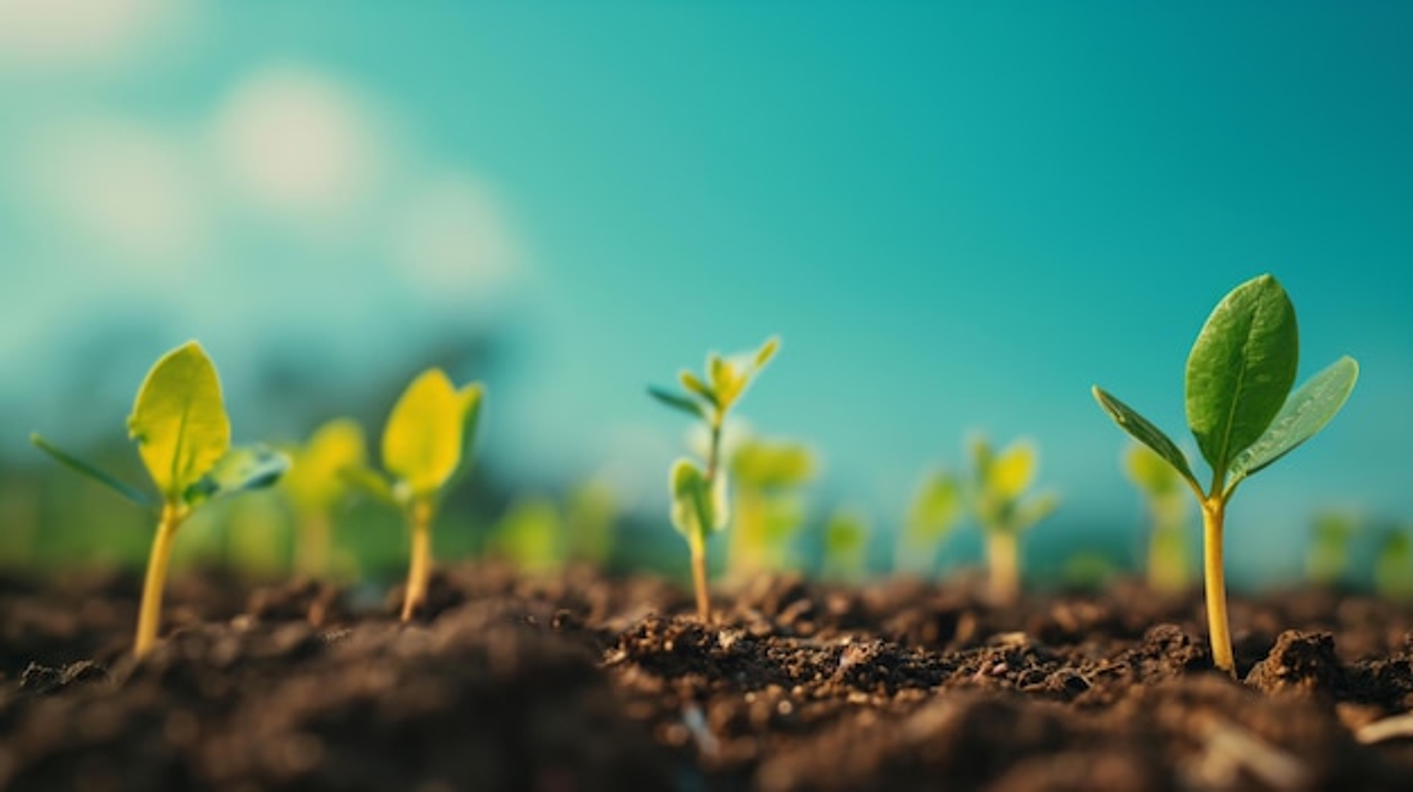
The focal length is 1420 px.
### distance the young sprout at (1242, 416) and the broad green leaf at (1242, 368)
0.8 centimeters

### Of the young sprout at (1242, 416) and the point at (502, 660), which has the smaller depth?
the point at (502, 660)

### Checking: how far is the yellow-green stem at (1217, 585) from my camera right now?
22.9 centimeters

